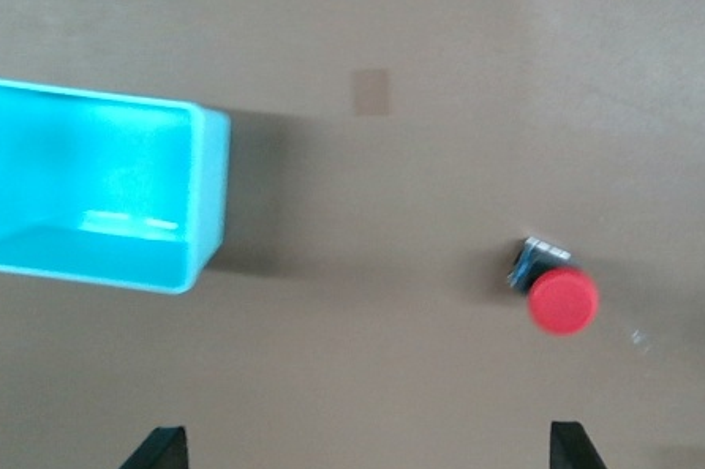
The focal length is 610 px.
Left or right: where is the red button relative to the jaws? Right.
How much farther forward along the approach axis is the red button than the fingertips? 175 mm.
